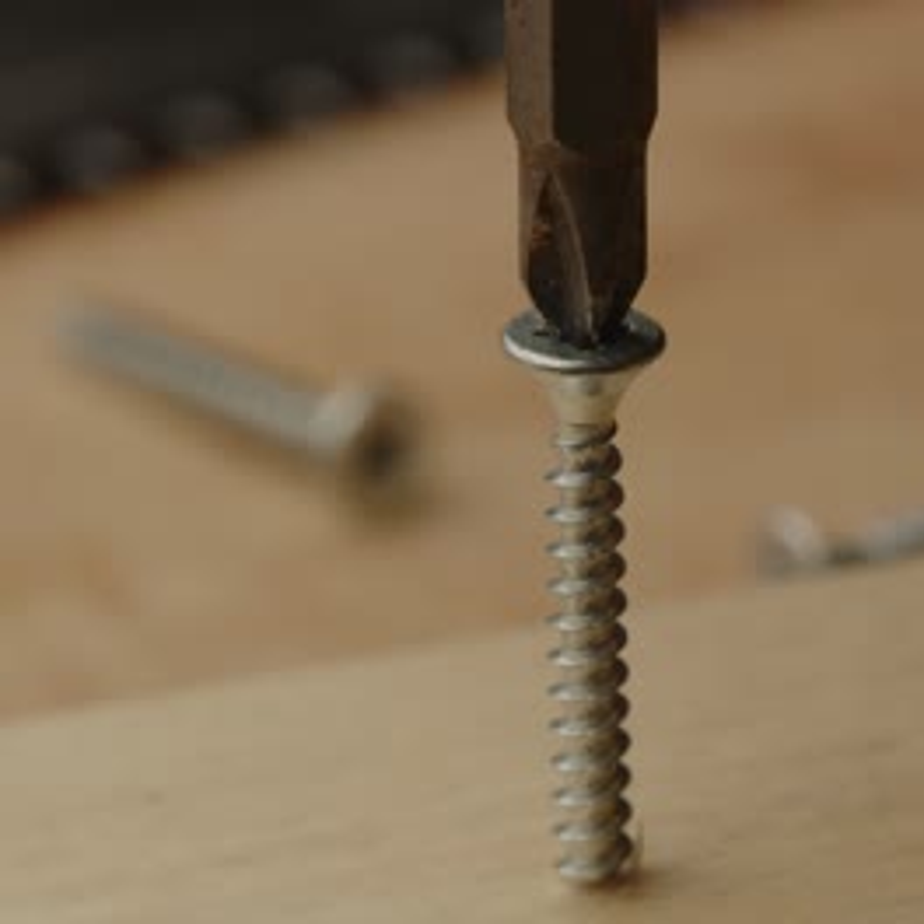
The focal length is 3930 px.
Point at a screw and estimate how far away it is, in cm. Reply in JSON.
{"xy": [589, 586], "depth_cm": 17.3}
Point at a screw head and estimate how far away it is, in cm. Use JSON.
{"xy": [586, 369], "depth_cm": 16.5}
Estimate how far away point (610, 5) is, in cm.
15.9
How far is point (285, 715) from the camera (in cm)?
19.0
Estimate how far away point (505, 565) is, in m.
0.255
